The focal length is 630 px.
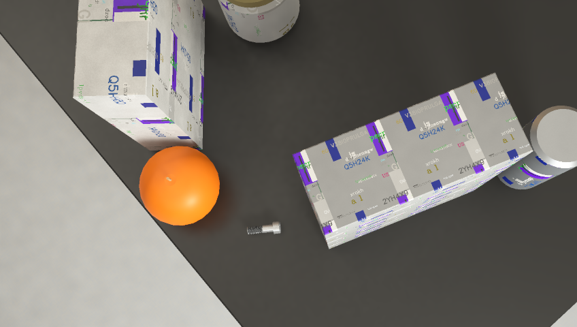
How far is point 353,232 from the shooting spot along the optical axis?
0.55m

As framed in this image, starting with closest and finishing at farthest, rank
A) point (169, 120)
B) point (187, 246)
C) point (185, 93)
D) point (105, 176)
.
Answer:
point (169, 120) → point (185, 93) → point (187, 246) → point (105, 176)

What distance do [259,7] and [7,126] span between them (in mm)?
990

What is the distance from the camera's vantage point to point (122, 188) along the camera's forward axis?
135.7cm

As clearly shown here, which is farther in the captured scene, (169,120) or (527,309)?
(527,309)

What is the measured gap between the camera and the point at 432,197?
1.674 ft

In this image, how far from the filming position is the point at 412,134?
17.94 inches

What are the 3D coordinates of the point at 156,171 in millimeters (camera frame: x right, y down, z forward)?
(-127, 7, 607)

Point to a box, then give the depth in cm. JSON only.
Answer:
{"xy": [143, 68], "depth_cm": 48.5}

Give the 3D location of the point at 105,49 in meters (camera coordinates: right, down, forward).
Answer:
(-0.141, -0.088, 0.490)

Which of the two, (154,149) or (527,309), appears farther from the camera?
(154,149)

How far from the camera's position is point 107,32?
0.49m

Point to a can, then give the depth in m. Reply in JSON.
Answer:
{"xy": [548, 148], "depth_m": 0.519}

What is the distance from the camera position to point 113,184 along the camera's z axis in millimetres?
1360

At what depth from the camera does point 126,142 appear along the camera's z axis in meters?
0.69

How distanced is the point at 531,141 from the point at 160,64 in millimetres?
313

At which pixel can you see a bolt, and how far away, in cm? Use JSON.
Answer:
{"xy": [265, 228], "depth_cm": 65.0}

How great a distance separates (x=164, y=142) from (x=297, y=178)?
0.14 metres

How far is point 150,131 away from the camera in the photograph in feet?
1.95
